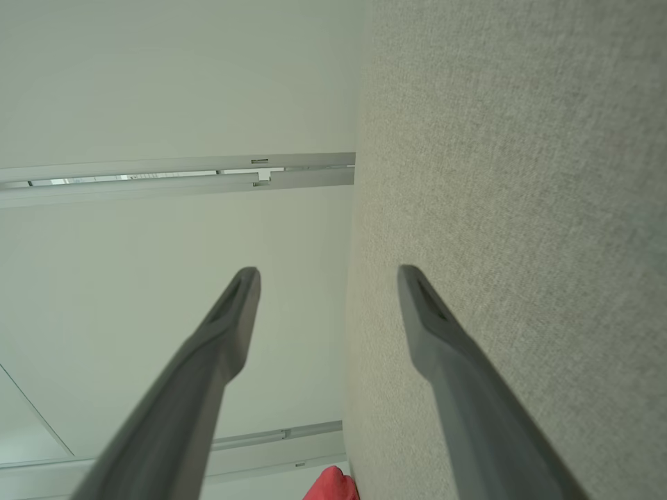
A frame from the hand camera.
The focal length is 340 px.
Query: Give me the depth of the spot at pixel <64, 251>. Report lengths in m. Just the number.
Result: 0.646
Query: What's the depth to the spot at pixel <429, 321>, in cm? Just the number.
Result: 8.4
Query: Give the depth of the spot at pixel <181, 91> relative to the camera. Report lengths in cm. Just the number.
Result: 56.7
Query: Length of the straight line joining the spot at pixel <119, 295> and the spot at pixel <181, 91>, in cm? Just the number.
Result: 45.3
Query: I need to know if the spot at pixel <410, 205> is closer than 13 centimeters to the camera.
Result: Nope.
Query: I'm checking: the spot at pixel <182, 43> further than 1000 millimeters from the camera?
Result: Nope.
